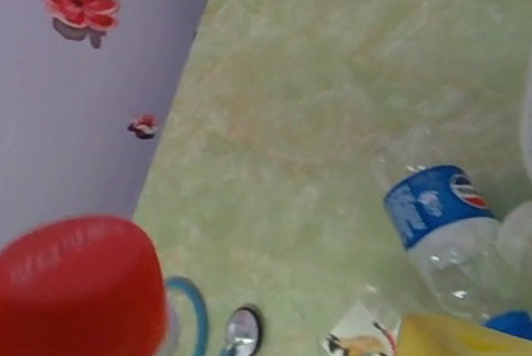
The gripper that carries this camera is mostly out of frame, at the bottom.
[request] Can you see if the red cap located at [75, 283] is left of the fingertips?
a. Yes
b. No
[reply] a
